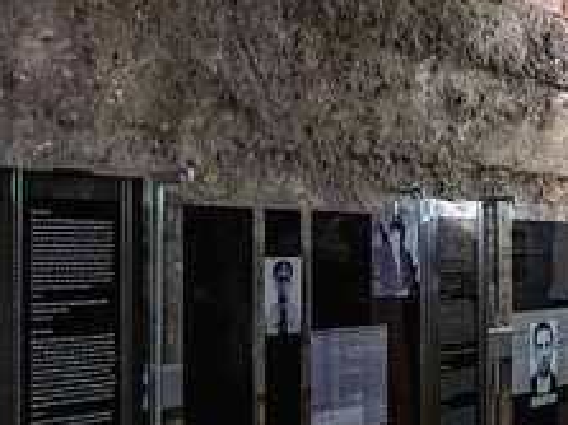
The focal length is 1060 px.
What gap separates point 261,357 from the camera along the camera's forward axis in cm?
240

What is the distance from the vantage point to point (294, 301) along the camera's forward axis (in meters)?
2.47

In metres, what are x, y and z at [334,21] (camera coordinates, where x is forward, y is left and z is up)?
(2.80, -0.14, 0.49)

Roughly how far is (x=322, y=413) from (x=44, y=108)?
954 mm

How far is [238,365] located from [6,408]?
1.85 ft

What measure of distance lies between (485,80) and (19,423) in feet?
6.25

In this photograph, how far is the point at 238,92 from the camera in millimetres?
2531

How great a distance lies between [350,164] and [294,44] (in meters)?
0.34

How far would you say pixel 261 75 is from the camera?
8.47ft

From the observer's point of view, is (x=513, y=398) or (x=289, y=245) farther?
(x=513, y=398)

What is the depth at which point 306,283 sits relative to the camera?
2.50 m

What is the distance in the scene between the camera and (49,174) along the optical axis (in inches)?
80.0

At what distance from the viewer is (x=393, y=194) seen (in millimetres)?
2762

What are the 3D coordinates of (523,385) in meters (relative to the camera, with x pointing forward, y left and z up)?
(3.18, -0.74, -0.53)

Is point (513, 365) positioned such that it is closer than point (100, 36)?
No

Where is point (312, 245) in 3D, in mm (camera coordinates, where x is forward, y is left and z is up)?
(2532, -68, -79)

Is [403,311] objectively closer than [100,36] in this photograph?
No

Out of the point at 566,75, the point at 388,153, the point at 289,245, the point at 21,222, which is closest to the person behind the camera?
the point at 21,222

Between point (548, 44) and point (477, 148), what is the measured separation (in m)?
0.62

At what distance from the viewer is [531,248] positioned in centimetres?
319

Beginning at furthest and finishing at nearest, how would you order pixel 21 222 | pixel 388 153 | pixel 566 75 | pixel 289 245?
pixel 566 75 > pixel 388 153 > pixel 289 245 > pixel 21 222

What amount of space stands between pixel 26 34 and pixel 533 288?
1.73 m

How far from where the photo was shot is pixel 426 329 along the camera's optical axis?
9.21ft
